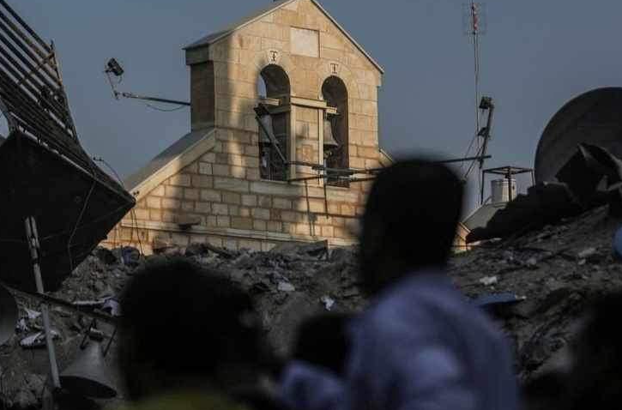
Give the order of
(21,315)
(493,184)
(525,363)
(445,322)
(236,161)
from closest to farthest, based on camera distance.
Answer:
1. (445,322)
2. (525,363)
3. (21,315)
4. (236,161)
5. (493,184)

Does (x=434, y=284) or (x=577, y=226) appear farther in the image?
(x=577, y=226)

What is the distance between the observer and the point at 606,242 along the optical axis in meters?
15.5

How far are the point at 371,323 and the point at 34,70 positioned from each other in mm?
14803

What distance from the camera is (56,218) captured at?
618 inches

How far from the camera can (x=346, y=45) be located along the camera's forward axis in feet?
92.4

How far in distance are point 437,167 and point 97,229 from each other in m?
13.6

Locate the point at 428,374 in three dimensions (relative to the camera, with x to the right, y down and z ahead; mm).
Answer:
(194, 280, 2771)

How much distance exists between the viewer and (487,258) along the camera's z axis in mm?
16222

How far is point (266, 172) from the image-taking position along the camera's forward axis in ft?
91.4

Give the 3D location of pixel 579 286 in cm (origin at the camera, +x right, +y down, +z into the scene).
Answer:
(229, 70, 1431)

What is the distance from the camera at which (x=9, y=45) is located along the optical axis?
55.5 feet

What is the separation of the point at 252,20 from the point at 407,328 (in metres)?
24.2

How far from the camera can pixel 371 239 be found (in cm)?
309

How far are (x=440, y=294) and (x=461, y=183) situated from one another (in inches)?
11.1

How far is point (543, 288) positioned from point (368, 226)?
1174 centimetres

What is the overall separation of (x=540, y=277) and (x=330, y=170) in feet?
41.0

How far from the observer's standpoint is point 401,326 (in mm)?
2851

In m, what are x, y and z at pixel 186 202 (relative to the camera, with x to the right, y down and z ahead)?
(-1.95, -0.03, 26.22)

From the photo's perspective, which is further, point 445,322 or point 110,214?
point 110,214

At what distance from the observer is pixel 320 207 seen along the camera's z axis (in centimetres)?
2773

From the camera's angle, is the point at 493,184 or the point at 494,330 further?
the point at 493,184

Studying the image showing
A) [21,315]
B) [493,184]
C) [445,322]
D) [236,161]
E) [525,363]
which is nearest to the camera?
[445,322]
